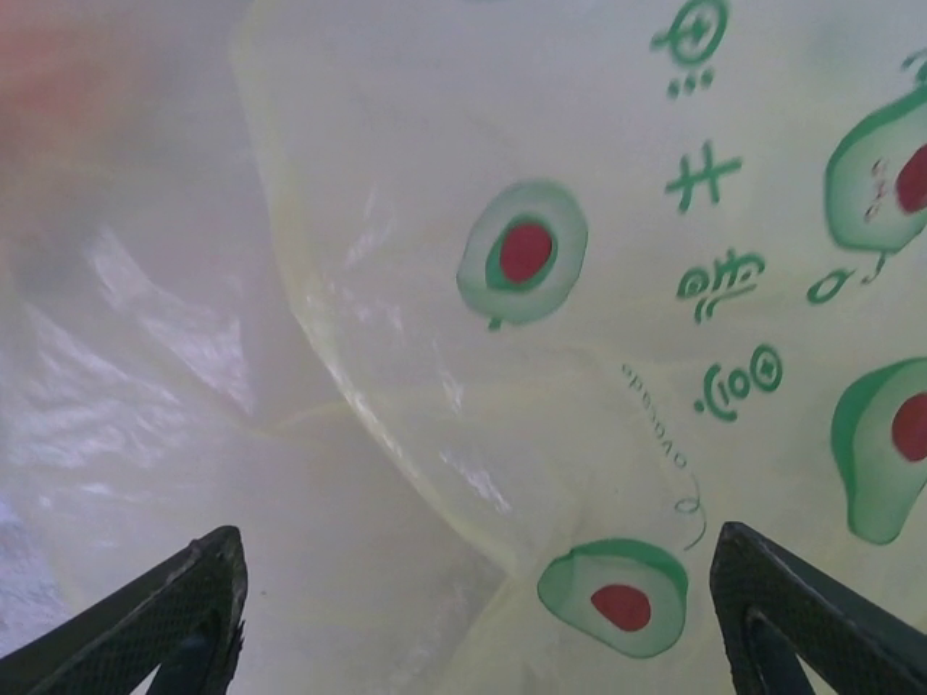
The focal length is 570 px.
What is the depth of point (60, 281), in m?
0.206
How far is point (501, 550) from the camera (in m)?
0.179
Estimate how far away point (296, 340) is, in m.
0.205
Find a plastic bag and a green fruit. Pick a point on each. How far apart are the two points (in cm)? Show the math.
Plastic bag: pixel (171, 409), depth ~ 19.0 cm
Green fruit: pixel (619, 590), depth ~ 17.7 cm
Offset across the image ~ 15.8 cm
Depth offset = 19.0 - 17.7 = 1.3 cm
Distance = sqrt(offset across the image**2 + depth offset**2) = sqrt(15.8**2 + 1.3**2) = 15.9 cm
